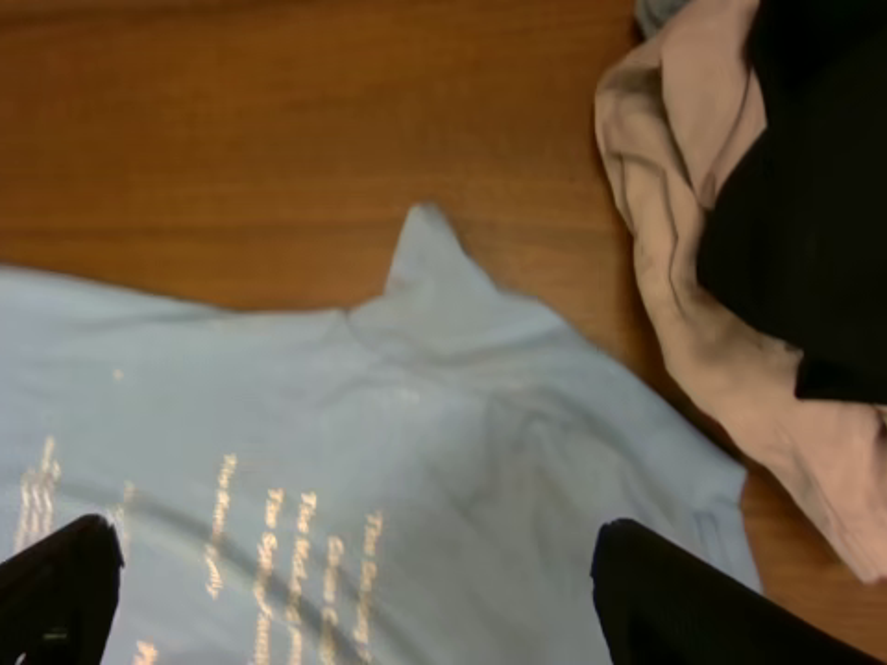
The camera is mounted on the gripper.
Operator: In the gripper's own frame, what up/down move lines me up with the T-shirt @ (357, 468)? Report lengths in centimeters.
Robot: down: 14.3 centimeters
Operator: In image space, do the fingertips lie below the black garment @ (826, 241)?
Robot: yes
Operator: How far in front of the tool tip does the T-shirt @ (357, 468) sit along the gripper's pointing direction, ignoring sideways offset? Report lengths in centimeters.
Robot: 20.8 centimeters
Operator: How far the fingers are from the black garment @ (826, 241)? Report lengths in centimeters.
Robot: 21.4 centimeters
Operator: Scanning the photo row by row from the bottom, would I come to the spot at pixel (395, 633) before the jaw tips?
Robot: yes
